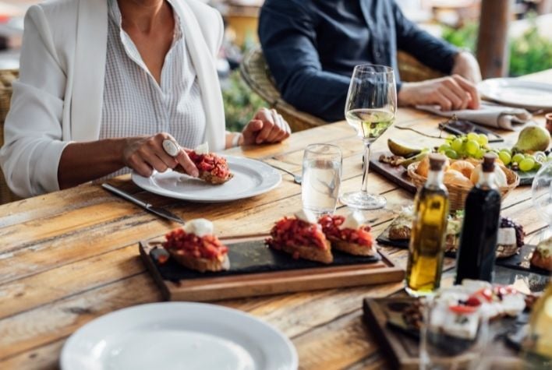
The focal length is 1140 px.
<question>0.1 meters of clearance, enough for the balsamic vinegar bottle at pixel (480, 227)?</question>
<answer>Yes</answer>
<question>For a two-finger grasp, how wide is the olive oil bottle at pixel (428, 233) (m)? Digits only.</question>
<answer>0.04</answer>
<question>Any idea how wide the wine glass at pixel (369, 121) is (m)? Digits only.</question>
<answer>0.07</answer>
<question>Could you tell me how long the wooden serving tray at pixel (268, 275) is in the real world (m)? Digits only.</question>
<answer>0.33</answer>
<question>how long is the thing, the white plate at pixel (210, 192)
[m] Digits only.</question>
<answer>0.24</answer>
<question>What's the 3D distance the balsamic vinegar bottle at pixel (480, 227) to the black slate plate at pixel (252, 262) (m)? Digits only.</question>
<answer>0.31</answer>
<question>Work out how long the olive oil bottle at pixel (428, 233) is. [m] Digits only.</question>
<answer>0.18</answer>
